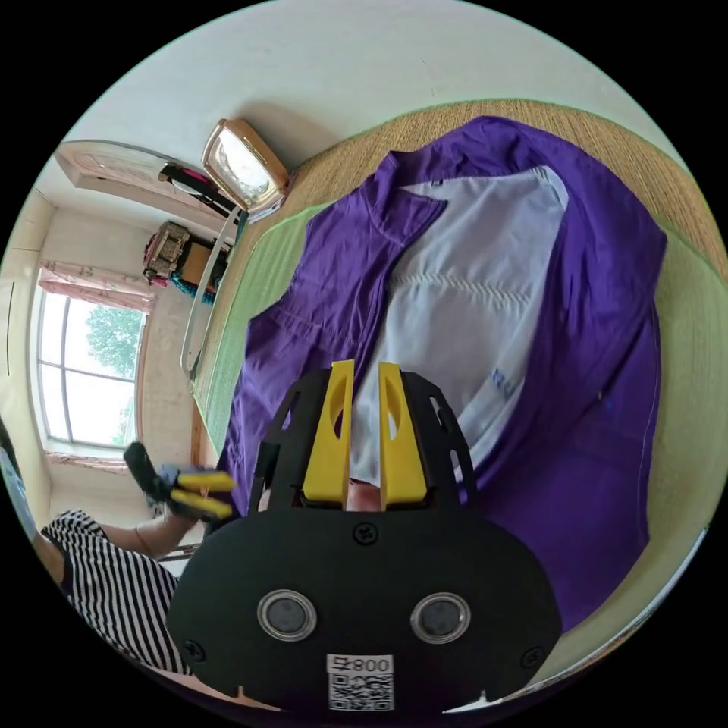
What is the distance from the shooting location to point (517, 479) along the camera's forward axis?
0.375 ft

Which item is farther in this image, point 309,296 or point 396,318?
point 309,296

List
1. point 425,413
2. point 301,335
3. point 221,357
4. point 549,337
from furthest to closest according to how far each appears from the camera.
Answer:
point 221,357
point 301,335
point 549,337
point 425,413

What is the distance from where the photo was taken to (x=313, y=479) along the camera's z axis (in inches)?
2.44

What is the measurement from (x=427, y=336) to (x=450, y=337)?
1.9 centimetres

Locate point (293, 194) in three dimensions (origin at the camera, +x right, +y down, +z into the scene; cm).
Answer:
(-19.5, -46.0, 42.8)

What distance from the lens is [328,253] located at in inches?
10.66

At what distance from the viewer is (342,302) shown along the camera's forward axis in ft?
0.778

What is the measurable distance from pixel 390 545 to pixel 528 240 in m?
0.217

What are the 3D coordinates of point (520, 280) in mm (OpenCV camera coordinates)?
(121, -70, 132)

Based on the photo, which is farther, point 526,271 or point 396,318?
point 396,318

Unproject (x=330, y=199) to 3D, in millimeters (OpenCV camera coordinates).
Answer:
(-67, -311, 312)

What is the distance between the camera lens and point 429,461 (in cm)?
6.8

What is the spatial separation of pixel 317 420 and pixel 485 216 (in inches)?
8.63

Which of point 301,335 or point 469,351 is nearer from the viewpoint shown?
point 469,351

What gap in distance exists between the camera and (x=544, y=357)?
0.382 feet

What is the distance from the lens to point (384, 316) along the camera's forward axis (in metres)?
0.205

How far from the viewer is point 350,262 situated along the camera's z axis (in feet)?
0.787

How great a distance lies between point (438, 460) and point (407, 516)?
0.025 metres

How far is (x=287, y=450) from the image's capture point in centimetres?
7.0

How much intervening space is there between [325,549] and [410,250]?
0.229 metres

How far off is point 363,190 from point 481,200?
163mm

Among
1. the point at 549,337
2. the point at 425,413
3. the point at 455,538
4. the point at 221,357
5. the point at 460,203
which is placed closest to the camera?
the point at 455,538
